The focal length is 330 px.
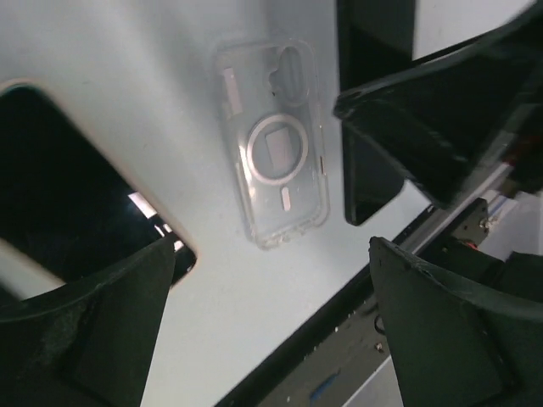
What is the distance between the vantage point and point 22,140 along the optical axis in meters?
0.165

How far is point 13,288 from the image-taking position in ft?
0.616

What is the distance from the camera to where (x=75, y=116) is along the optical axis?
0.179 m

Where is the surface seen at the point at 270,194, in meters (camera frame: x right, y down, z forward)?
(-0.003, -0.009, 0.266)

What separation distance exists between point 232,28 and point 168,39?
0.141 feet

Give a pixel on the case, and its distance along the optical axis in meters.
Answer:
(273, 153), 0.256 meters

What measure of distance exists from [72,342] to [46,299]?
0.015 m

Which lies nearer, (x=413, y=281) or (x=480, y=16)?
(x=413, y=281)

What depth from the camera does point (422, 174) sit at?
15.0 cm

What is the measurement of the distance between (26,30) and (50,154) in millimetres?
60

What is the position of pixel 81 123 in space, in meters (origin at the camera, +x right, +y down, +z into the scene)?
(-0.106, -0.045, 0.180)

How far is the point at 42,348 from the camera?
0.215 ft

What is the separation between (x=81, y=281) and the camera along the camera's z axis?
95 millimetres

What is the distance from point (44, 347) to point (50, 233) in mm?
143

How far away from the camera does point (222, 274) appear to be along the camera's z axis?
265 millimetres

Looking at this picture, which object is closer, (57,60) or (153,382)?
(57,60)

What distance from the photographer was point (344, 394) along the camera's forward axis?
40.7 cm

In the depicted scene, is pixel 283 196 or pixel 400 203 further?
pixel 400 203
